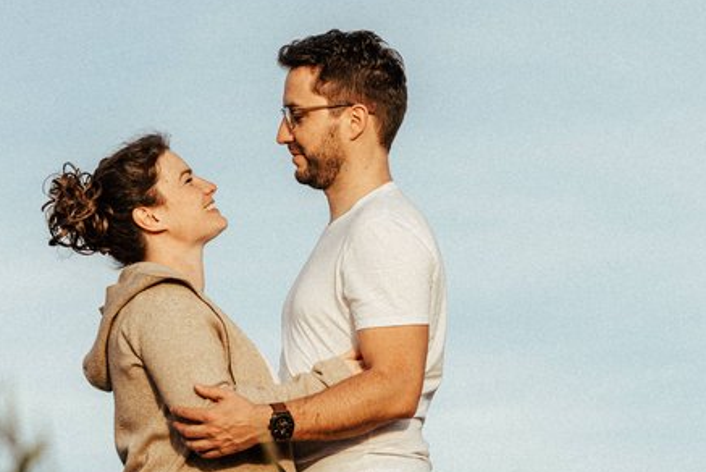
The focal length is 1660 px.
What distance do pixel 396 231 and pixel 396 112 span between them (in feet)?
1.74

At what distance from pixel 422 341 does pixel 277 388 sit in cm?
37

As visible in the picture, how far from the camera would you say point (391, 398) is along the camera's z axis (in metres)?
3.88

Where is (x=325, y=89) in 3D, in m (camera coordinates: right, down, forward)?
(-0.07, -0.39, 4.38)

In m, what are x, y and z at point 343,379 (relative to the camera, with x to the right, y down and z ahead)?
(-0.02, 0.34, 4.00)

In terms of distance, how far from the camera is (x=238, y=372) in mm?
4040

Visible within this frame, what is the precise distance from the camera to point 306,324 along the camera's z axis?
4192mm

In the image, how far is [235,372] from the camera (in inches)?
159

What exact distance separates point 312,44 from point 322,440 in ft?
3.73

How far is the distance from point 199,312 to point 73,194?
59 cm

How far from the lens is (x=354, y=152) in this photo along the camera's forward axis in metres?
4.38

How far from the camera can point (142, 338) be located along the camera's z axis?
13.0 ft

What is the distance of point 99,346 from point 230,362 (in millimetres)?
355

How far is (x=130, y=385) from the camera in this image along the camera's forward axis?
158 inches

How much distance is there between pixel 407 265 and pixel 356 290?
14 centimetres

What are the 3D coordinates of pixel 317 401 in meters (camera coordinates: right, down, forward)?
(-0.08, 0.38, 3.81)

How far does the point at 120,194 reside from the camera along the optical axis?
14.1 ft

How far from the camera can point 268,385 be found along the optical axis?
3994 millimetres
